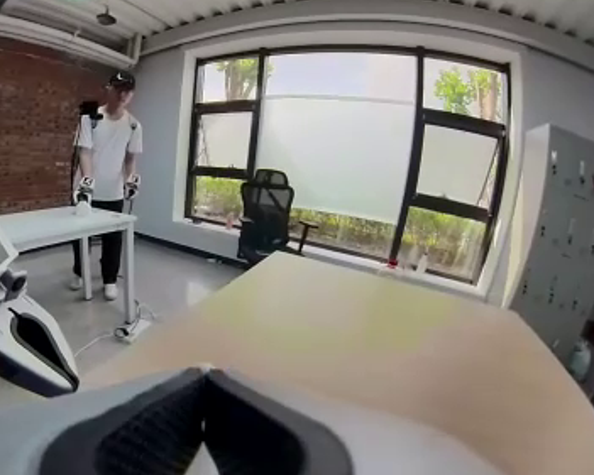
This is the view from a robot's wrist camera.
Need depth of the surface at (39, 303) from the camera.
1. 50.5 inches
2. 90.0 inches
1
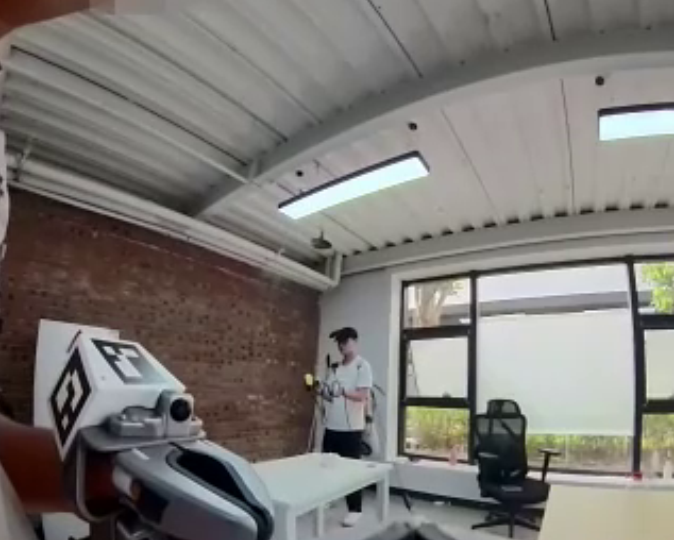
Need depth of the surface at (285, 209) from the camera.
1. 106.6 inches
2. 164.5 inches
1
